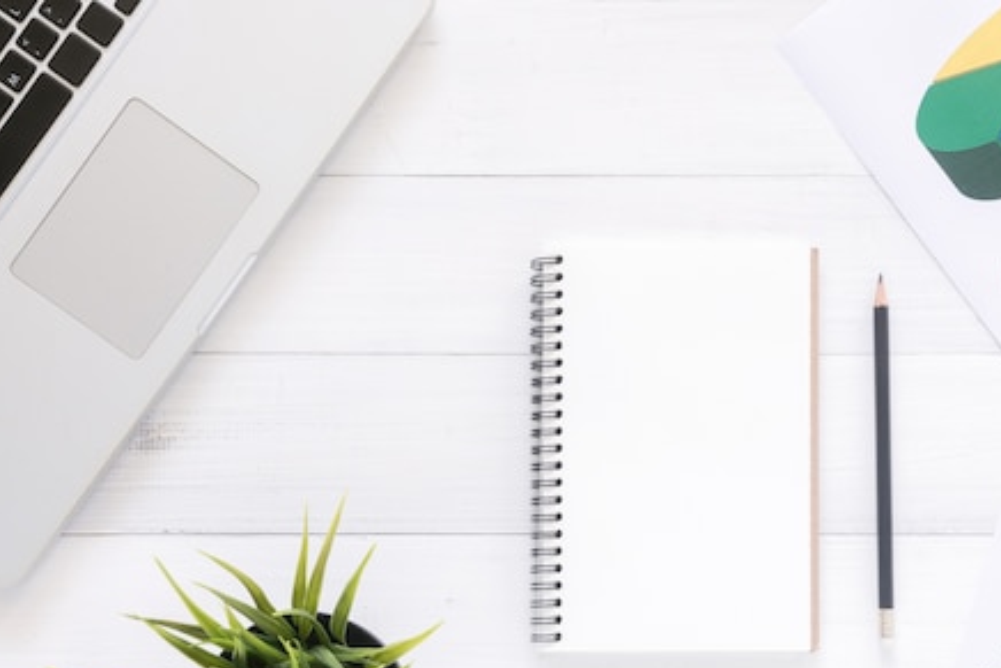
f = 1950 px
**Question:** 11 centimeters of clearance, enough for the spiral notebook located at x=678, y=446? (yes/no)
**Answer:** no

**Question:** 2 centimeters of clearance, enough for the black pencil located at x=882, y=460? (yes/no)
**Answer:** yes

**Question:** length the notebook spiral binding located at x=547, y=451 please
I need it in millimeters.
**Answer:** 195 millimeters

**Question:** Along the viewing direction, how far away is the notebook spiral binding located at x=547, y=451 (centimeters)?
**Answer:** 99.9 centimeters

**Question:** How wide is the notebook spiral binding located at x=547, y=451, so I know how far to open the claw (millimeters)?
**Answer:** 14 millimeters

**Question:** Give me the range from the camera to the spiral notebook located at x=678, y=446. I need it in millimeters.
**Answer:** 999 millimeters

